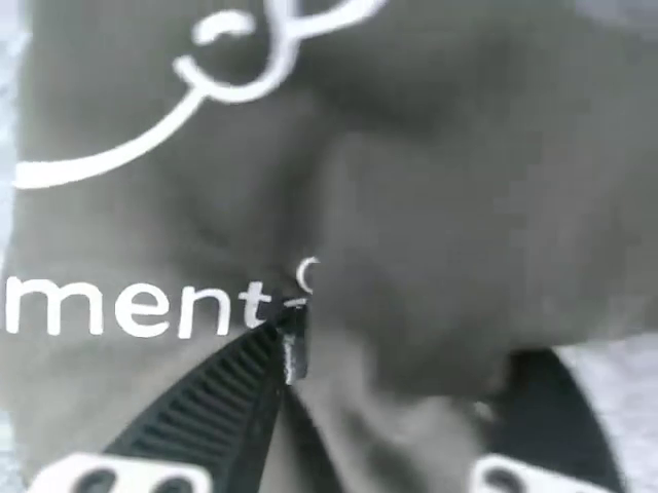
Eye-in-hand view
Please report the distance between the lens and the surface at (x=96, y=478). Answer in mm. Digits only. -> 73
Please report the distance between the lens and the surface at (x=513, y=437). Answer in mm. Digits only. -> 85
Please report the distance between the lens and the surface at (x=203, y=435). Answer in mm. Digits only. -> 87
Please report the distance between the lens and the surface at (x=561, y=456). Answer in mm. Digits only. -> 80
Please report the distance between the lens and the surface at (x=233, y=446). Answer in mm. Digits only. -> 86
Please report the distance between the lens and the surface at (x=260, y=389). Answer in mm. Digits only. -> 101
